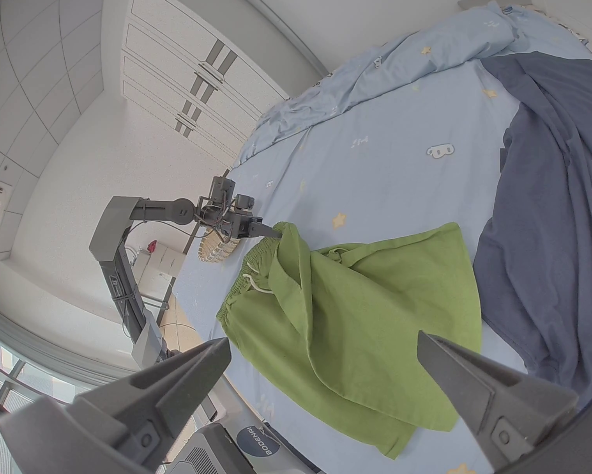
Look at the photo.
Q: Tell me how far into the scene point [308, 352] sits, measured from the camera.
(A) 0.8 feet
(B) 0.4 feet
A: A
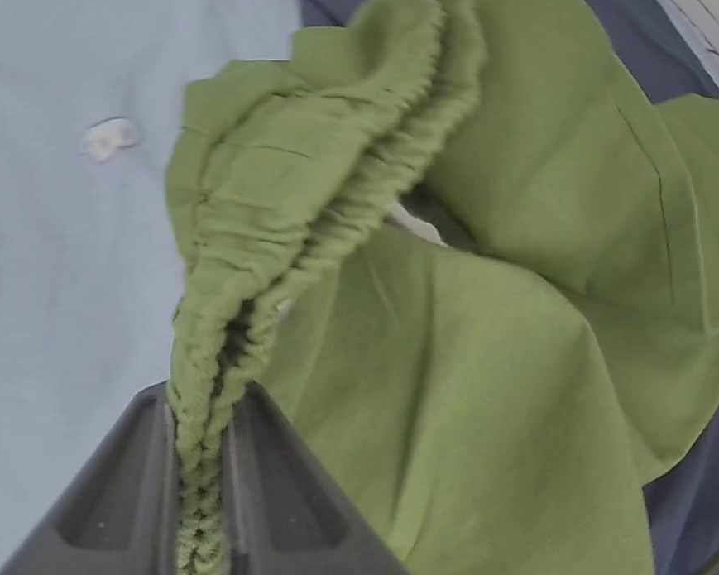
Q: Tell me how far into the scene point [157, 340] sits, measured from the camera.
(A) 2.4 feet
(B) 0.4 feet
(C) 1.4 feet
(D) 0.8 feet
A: D
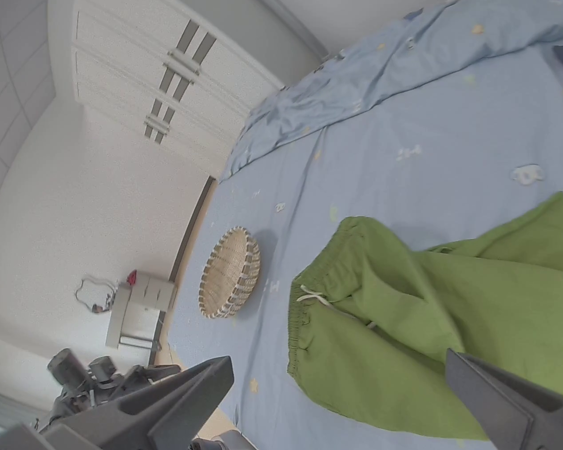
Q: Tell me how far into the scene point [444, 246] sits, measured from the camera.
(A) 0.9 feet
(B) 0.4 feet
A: A
